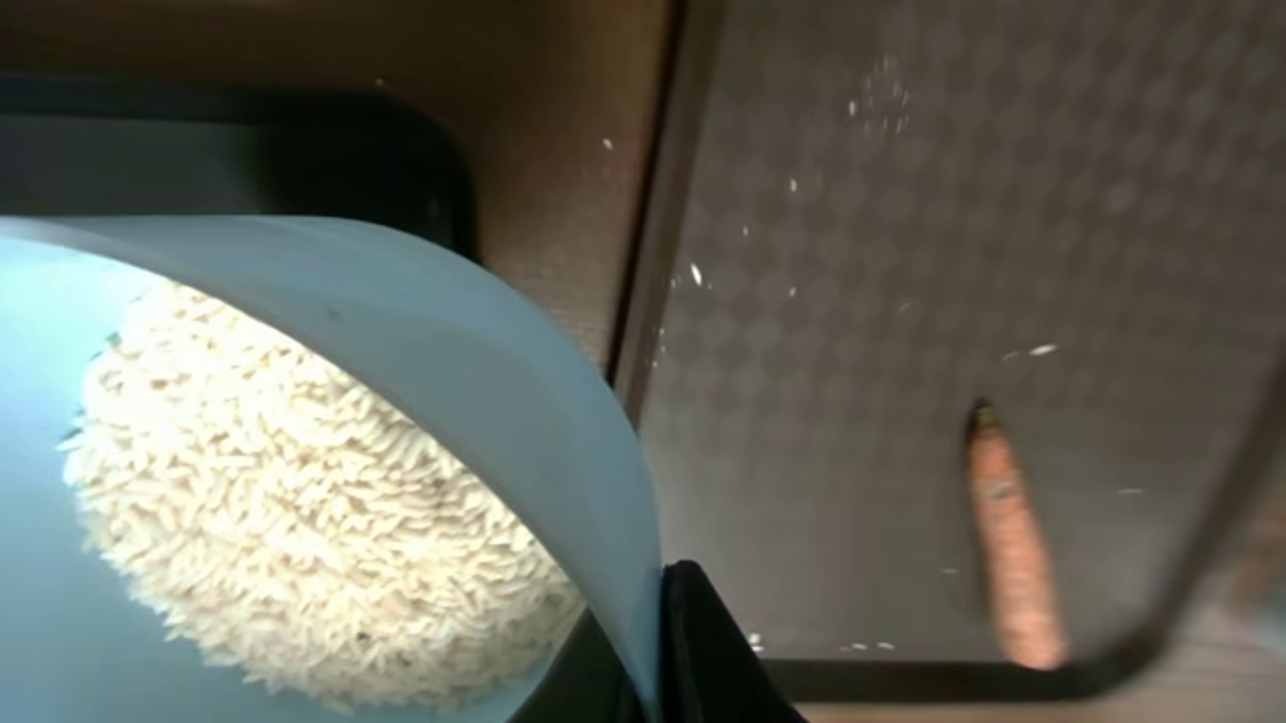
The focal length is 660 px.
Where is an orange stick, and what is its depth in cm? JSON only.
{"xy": [1025, 601], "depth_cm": 27.5}
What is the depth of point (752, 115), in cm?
20.6
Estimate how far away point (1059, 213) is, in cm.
23.9
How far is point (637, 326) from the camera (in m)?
0.224
